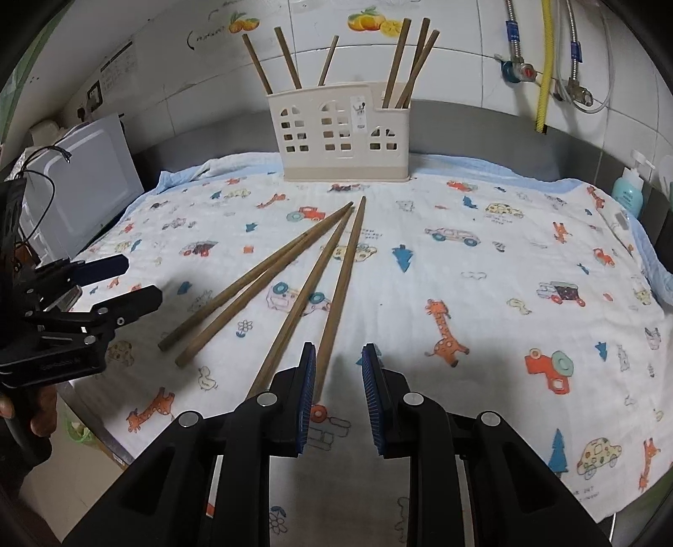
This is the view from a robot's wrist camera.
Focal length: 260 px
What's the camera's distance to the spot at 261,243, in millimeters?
258
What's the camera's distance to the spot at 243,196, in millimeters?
356
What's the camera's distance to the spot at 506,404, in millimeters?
117
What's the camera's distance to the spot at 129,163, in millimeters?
419
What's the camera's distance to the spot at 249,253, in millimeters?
248
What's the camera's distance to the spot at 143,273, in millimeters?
250
